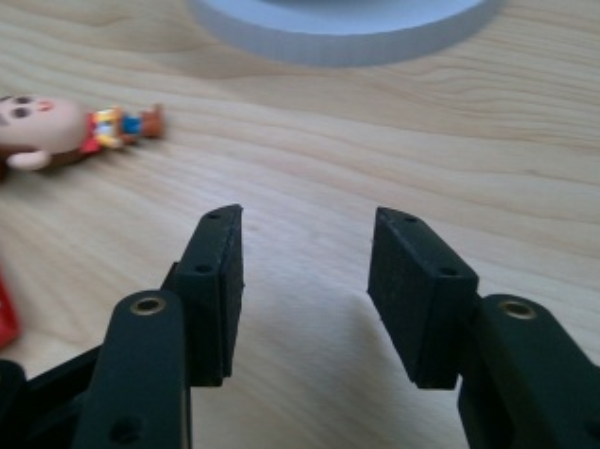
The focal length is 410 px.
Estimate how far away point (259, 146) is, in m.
0.153
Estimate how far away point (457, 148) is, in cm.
14.7
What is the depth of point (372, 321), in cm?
11.6
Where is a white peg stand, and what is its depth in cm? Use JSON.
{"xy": [338, 33], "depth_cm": 16.3}
